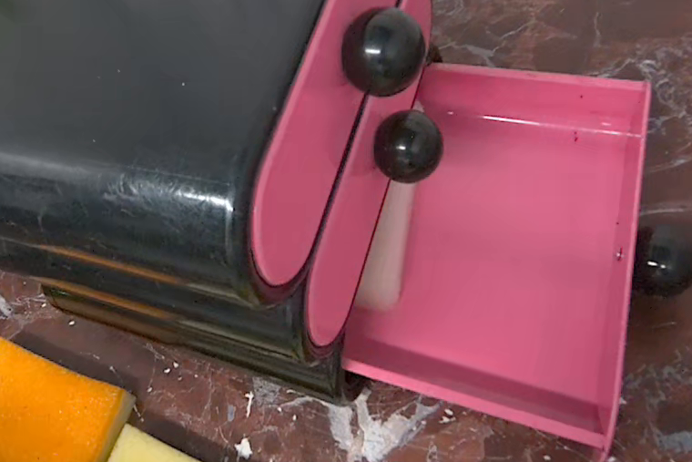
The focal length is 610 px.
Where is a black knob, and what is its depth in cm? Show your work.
Pixel: (382, 41)
Edges: (351, 82), (413, 20)
Span in the image = √((413 − 351)² + (82 − 20)²) = 88 px
Actual span ≈ 3.0 cm
Depth = focal length × actual span / span in the image = 610 × 3.0 / 88 = 20.8 cm
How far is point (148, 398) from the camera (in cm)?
36.7
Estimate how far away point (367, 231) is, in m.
0.283
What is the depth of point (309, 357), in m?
0.248
